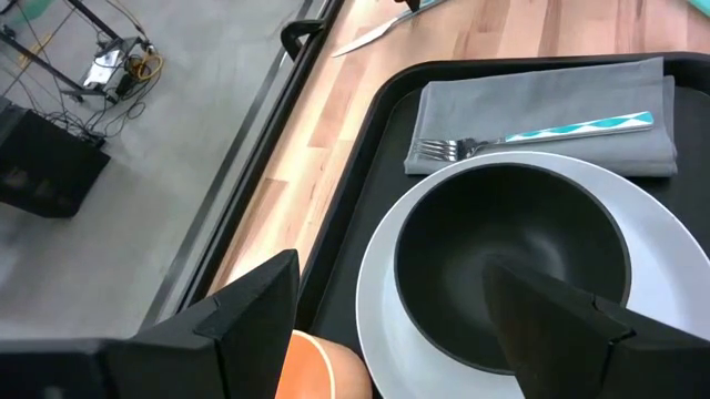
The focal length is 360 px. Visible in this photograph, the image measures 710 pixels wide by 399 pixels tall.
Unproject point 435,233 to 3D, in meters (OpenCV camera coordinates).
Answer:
(0.066, 0.026, 0.306)

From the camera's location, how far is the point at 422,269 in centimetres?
29.4

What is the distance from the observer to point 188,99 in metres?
2.319

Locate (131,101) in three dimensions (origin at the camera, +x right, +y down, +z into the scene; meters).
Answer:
(-1.654, -0.742, 2.595)

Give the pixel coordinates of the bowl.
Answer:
(510, 255)

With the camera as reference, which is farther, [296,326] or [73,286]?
[73,286]

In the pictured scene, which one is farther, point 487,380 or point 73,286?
point 73,286

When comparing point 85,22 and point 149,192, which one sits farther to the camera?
point 85,22

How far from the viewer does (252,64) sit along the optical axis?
2.203 metres

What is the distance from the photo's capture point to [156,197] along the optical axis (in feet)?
6.483

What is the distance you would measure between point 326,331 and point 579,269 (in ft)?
0.755

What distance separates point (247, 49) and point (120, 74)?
42.73 inches

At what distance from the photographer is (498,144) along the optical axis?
0.368 metres

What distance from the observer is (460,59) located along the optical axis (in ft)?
1.472

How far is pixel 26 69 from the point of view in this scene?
319.2 cm

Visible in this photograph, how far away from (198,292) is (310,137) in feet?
0.787

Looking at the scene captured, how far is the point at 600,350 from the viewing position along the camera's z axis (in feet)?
0.197

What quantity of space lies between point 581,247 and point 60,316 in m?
2.382
